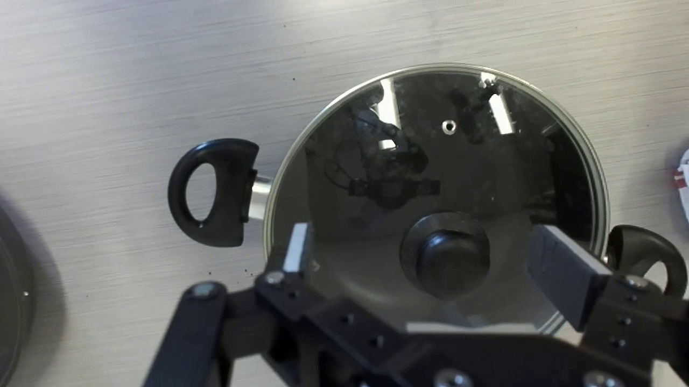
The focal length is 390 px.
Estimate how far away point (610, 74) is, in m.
0.38
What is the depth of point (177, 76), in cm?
36.2
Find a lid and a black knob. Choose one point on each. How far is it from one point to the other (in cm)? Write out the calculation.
Lid: pixel (436, 177), depth ≈ 28.1 cm
Black knob: pixel (455, 263), depth ≈ 25.5 cm
Gap in the image plane ≈ 5.7 cm
Depth gap = 28.1 − 25.5 = 2.6 cm
Total distance = √(gap in the image plane² + depth gap²) = √(5.7² + 2.6²) = 6.3 cm
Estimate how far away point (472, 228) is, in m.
0.27
